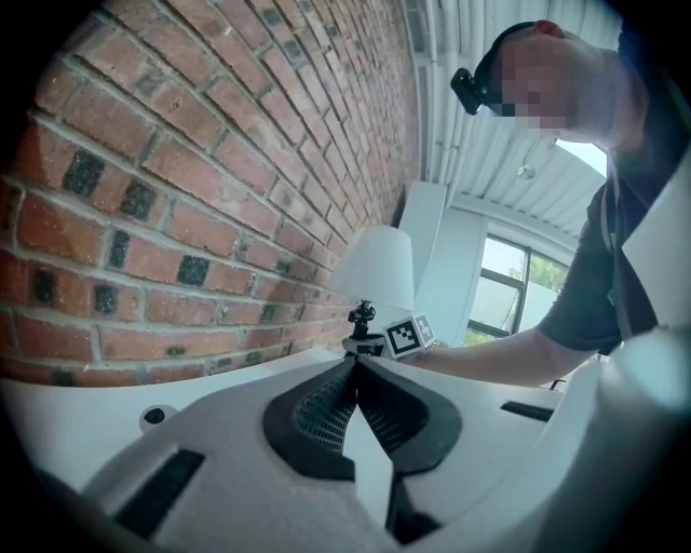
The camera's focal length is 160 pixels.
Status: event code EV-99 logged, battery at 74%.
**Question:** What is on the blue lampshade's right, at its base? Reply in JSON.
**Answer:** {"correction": "the lampshade is white, not blue", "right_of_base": "a white cube with black square markers"}

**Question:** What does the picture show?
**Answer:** A fisheye view past a gripper's black fingers shows a table lamp by a brick wall, with a person in a dark shirt leaning in from the right.

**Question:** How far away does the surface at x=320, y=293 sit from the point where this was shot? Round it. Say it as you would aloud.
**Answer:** fifty-two centimetres

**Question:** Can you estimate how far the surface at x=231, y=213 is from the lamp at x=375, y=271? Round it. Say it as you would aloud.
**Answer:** twenty-seven centimetres

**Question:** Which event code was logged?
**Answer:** Event code EV-99.

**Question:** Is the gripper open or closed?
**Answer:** The gripper looks closed, with its fingertips meeting.

